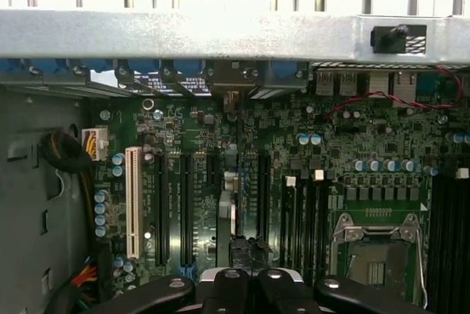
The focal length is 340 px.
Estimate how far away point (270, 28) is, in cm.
11.3
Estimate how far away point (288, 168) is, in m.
0.268
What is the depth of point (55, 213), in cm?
22.3
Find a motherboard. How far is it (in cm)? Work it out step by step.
Pixel: (319, 170)
Edge pixels: (95, 185), (432, 188)
Span in the image = √((432 - 95)² + (188 - 185)²) = 337 px
Physical span ≈ 27.3 cm
Distance = focal length · physical span / span in the image = 340 · 27.3 / 337 = 27.5 cm
